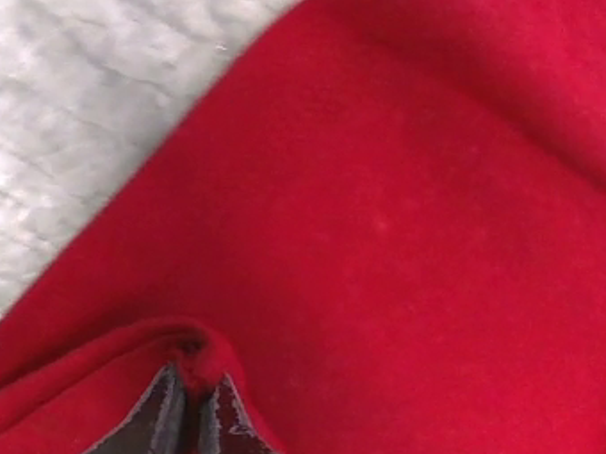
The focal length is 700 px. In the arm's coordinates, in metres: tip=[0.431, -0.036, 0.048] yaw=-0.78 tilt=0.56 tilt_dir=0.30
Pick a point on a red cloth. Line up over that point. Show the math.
Red cloth: at (473, 223)
Where the gripper would land: (169, 326)
Gap right in the image ≈ 0.083 m
Gap up in the image ≈ 0.023 m
Image right, in the arm's axes = (cos(yaw), sin(yaw)) = (cos(-0.78), sin(-0.78)) = (0.711, -0.703)
Image up, in the arm's axes = (-sin(yaw), cos(yaw)) = (0.703, 0.711)
Move = gap right × image right + gap up × image up = 0.083 × (0.711, -0.703) + 0.023 × (0.703, 0.711) = (0.075, -0.042) m
Goal = tip + move = (0.431, -0.036) + (0.075, -0.042) = (0.506, -0.078) m
Length of the move = √(0.075² + (-0.042)²) = 0.086 m
Already lined up (within 0.02 m)? 0.086 ≥ 0.02, so no
